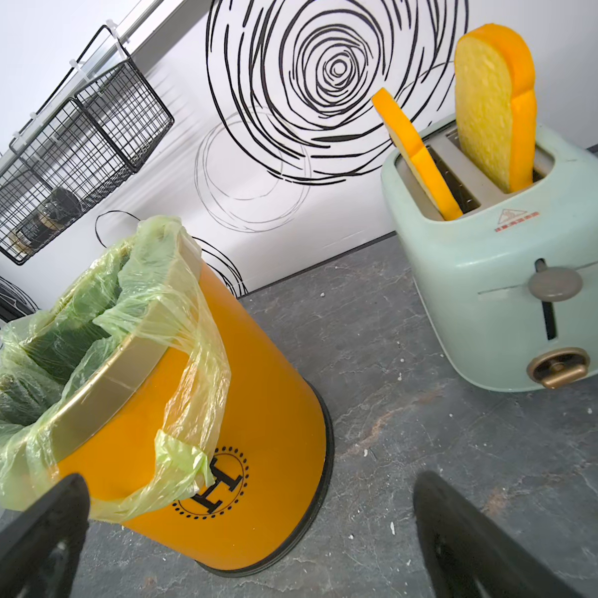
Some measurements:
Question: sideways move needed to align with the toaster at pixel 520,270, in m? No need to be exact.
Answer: Roughly 0.17 m to the right for the toaster at pixel 520,270.

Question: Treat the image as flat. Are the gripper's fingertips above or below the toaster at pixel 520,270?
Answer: The gripper's fingertips appear below the toaster at pixel 520,270 in the image.

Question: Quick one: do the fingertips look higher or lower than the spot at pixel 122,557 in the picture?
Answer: In the picture, the fingertips appear higher than the spot at pixel 122,557.

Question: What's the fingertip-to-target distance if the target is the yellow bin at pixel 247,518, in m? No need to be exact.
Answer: Something like 0.24 m.

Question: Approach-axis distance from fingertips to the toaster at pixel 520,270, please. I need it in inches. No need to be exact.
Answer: Close to 6 in.

